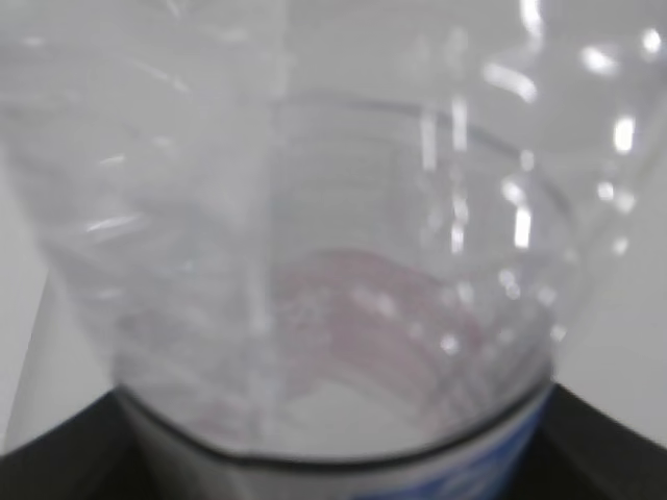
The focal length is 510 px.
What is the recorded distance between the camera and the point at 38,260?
49.6 centimetres

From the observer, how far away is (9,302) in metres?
0.444

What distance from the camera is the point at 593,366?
0.978 ft

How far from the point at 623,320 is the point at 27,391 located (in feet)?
1.564

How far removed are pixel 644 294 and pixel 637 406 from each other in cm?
6.6

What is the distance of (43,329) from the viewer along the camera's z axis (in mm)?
485

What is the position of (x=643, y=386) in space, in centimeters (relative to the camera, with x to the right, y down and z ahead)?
(17.1, 8.7, 28.6)

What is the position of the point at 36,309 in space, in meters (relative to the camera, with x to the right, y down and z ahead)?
(-0.285, 0.075, 0.492)

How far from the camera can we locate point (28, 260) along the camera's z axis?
0.478 m

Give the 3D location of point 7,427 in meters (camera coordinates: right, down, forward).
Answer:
(-0.281, 0.169, 0.441)

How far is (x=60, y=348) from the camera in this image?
47.6 cm

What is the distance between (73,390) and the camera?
0.457m

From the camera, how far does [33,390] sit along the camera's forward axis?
45.7 centimetres

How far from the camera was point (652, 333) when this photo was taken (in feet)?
0.972
